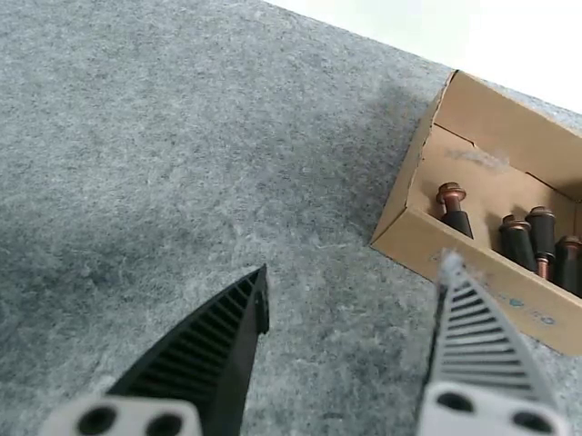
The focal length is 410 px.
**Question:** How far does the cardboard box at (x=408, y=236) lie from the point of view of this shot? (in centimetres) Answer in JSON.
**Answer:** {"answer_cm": 24.2}

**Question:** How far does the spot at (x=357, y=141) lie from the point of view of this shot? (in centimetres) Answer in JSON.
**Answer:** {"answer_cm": 31.6}

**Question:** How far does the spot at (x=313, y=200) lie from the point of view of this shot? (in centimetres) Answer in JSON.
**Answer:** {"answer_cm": 27.3}

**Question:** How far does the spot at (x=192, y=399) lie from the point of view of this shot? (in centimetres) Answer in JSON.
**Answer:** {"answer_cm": 8.4}

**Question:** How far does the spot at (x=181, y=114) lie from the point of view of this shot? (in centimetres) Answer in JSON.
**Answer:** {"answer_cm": 27.9}

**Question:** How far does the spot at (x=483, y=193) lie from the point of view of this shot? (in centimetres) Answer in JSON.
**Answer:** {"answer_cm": 32.1}

